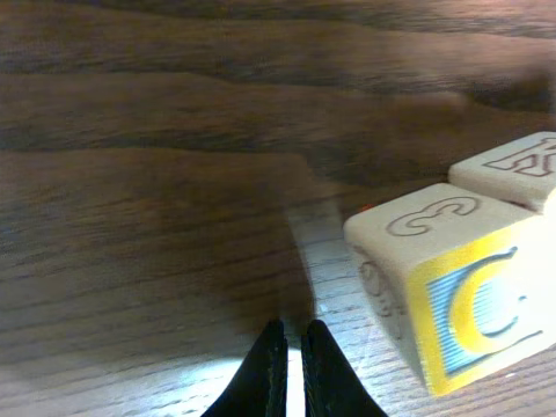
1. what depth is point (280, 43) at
0.079 meters.
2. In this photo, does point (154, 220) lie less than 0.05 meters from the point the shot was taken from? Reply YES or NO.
NO.
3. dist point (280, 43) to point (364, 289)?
0.059 meters.
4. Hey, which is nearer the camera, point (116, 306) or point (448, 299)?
Point (448, 299).
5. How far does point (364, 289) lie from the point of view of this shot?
0.091 meters.
